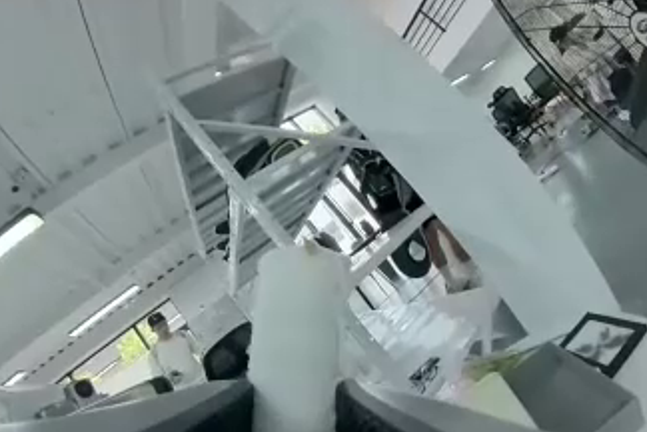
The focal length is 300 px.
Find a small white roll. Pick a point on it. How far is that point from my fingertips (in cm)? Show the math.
Where the fingertips would meet: at (281, 374), depth ≈ 10.7 cm
Small white roll: at (304, 285), depth ≈ 11.0 cm
Ahead = object depth - fingertip depth = 11.0 - 10.7 = 0.3 cm
Right of the fingertips ≈ 0.8 cm
Down from the fingertips ≈ -3.4 cm
Straight-line distance = sqrt(ahead^2 + right^2 + down^2) = sqrt(0.3^2 + 0.8^2 + (-3.4)^2) = 3.5 cm
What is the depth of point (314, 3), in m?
0.853
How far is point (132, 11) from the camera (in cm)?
140.7
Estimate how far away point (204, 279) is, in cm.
522.7
